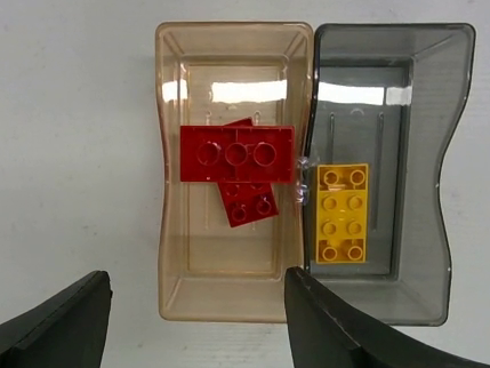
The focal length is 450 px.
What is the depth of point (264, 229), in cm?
30.7
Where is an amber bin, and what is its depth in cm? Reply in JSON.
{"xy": [224, 73], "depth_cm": 29.1}
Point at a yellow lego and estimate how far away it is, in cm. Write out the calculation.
Pixel: (340, 183)
Edges: (342, 165), (342, 262)
Size in pixels = 262 − 165 = 97 px
Real size ≈ 6.1 cm
Distance from the camera = focal length × real size / size in pixels = 450 × 6.1 / 97 = 28.3 cm
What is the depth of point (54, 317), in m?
0.101
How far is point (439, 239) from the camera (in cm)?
25.2
